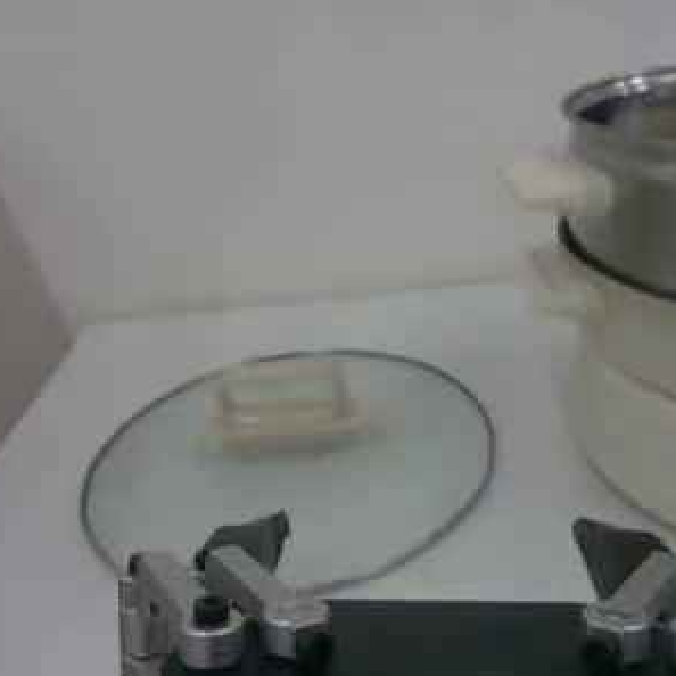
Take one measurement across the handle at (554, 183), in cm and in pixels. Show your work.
Physical size ≈ 5.5 cm
Opposite edges: (506, 183), (611, 183)
Size in the image = 611 − 506 = 105 px
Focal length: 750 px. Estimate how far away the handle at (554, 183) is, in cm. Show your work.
Distance = focal length × physical size / size in the image = 750 × 5.5 / 105 = 39.3 cm
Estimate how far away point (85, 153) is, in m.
0.68
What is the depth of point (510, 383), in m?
0.58
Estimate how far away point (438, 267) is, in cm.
74.7
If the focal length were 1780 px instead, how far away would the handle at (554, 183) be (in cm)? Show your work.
Distance = focal length × physical size / size in the image = 1780 × 5.5 / 105 = 93.2 cm
